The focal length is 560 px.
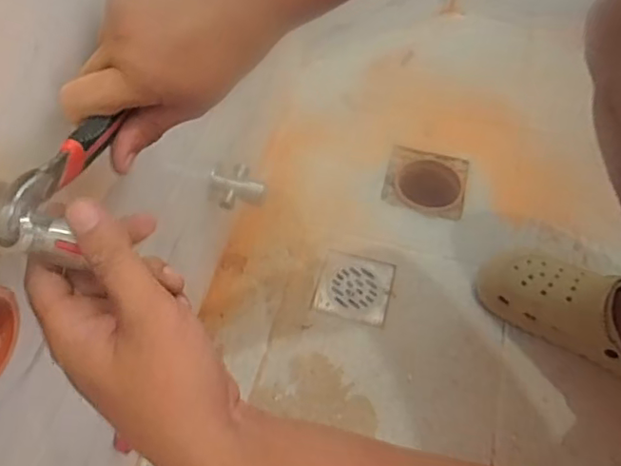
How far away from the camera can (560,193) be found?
911 mm

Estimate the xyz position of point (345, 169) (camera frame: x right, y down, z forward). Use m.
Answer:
(0.060, -0.108, 0.971)

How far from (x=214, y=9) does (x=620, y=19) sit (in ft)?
1.233

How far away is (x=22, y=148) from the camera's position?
0.303 metres

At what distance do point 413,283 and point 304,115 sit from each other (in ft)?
1.264

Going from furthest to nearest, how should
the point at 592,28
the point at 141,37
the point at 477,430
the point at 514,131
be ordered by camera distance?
the point at 514,131 > the point at 477,430 > the point at 592,28 > the point at 141,37

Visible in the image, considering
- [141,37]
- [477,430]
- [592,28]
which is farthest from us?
[477,430]

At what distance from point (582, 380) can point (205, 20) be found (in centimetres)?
65.7

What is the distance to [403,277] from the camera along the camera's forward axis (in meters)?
0.829

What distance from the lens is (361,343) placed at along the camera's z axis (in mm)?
764

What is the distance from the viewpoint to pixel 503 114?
1042 mm

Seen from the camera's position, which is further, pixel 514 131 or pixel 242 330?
pixel 514 131

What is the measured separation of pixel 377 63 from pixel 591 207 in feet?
1.511

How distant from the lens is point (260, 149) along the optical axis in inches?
37.09

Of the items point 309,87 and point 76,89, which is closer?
point 76,89

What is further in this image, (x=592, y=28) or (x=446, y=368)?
(x=446, y=368)

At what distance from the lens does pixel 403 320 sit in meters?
0.788

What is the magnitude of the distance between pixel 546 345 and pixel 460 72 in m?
0.559

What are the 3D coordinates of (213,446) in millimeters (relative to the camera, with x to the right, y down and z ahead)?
(-43, 95, 248)

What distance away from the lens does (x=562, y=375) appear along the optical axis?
735 millimetres

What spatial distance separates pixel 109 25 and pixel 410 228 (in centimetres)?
63.4

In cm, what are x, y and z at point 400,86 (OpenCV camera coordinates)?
(16.9, -27.7, 107.3)

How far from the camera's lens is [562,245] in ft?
2.825
